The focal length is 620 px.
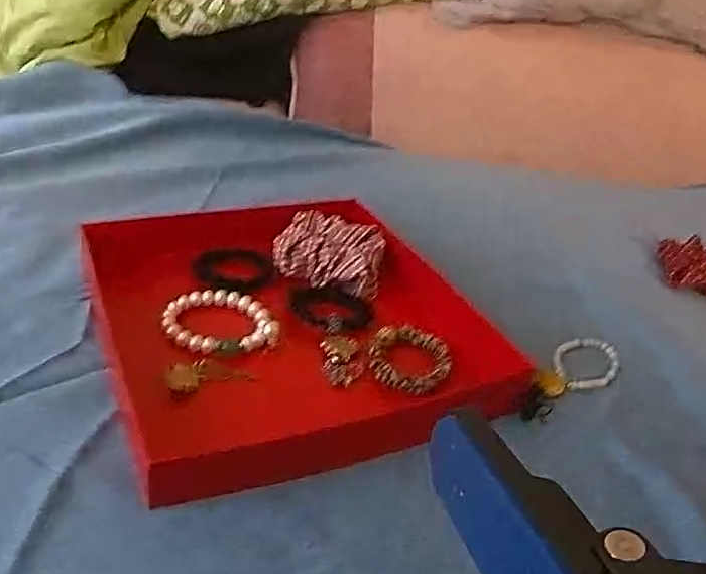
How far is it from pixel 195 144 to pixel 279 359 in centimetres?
35.7

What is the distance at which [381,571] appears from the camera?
27.3 centimetres

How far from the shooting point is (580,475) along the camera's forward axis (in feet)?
1.127

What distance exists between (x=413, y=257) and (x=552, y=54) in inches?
18.55

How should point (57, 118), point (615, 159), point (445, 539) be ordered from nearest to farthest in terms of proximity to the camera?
point (445, 539) → point (57, 118) → point (615, 159)

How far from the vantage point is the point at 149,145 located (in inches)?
24.52

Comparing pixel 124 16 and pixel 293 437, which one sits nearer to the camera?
pixel 293 437

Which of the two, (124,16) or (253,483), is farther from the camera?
(124,16)

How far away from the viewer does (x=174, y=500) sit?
279 mm

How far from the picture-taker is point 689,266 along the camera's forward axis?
54.1 centimetres

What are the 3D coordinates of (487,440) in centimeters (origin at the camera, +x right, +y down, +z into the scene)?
(2.5, 2.7, 10.6)

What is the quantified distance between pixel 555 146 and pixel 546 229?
0.756 feet

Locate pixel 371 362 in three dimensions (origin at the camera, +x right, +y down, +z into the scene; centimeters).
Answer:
(1.3, 4.8, 39.4)

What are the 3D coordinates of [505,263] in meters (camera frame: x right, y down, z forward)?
(0.139, -0.018, 0.548)

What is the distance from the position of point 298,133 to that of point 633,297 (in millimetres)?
431

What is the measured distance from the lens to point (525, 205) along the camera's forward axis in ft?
2.184

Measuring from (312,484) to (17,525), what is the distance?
14.8 cm

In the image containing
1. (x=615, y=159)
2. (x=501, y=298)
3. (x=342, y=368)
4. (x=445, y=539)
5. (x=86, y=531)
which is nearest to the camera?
(x=86, y=531)

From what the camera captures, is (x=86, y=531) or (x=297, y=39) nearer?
(x=86, y=531)

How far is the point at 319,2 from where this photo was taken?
739mm

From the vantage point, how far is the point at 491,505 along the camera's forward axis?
95 mm

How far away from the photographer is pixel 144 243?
1.492ft

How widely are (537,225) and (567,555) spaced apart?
0.583 meters
